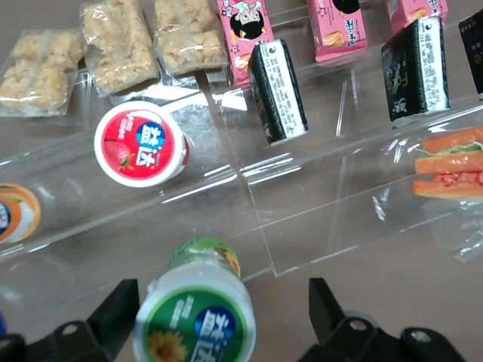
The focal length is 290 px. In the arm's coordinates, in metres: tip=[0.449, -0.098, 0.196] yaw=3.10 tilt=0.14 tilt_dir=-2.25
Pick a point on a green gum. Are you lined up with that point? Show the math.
Green gum: pixel (194, 320)
Spot straight below the gripper: (226, 281)
Error right in the image ≈ -0.015 m
Error up in the image ≈ -0.006 m
Image right, in the arm's axes = (cos(yaw), sin(yaw)) = (cos(3.10), sin(3.10)) = (-0.999, 0.042)
Image up, in the arm's axes = (-sin(yaw), cos(yaw)) = (-0.042, -0.999)
Move = error right × image right + error up × image up = -0.015 × (-0.999, 0.042) + (-0.006) × (-0.042, -0.999) = (0.015, 0.005) m
Goal = tip + move = (0.449, -0.098) + (0.015, 0.005) = (0.464, -0.093) m
Distance to move = √(0.015² + 0.005²) = 0.016 m
Lined up (within 0.02 m)? 0.016 < 0.02, so yes
